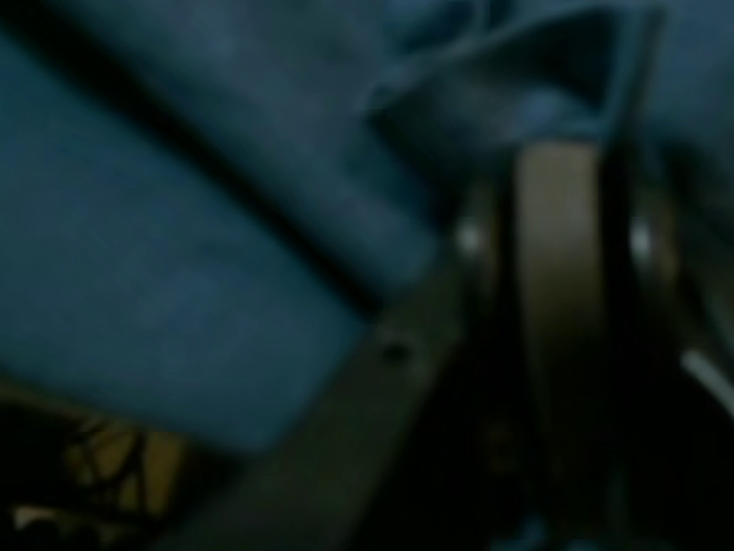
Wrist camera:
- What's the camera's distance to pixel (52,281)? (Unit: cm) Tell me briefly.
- In camera coordinates, pixel (52,281) has a depth of 14.4 centimetres.
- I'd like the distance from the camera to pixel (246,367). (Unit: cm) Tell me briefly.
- From the viewpoint of this photo, pixel (246,367) is 13.2 centimetres away.
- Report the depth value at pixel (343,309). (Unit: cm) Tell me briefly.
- From the viewpoint of this photo, pixel (343,309) is 13.1 centimetres away.
